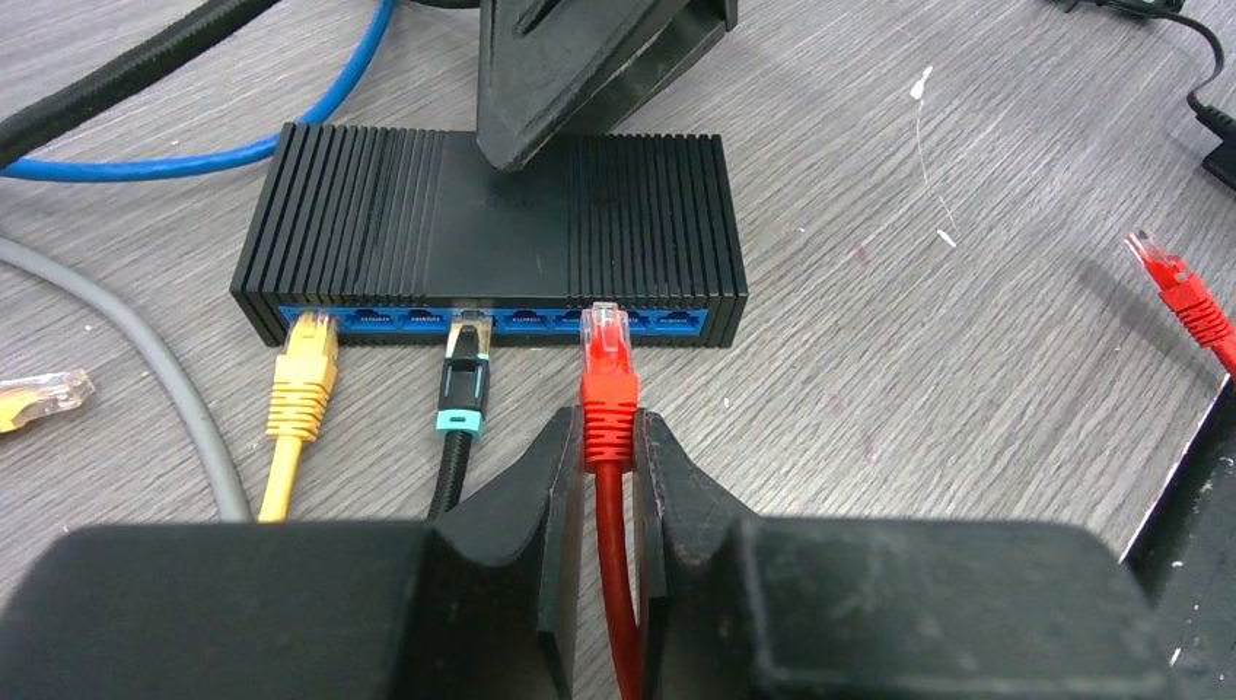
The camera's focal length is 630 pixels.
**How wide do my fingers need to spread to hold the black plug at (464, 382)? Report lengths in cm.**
1.2 cm

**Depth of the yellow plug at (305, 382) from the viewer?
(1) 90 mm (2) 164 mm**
2

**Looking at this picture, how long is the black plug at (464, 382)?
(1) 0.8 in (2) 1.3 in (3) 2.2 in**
2

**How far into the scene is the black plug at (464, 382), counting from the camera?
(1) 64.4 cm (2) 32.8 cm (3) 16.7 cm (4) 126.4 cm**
3

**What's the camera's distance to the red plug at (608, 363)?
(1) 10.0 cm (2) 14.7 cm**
2

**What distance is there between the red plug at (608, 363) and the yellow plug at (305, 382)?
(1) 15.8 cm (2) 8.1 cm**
2

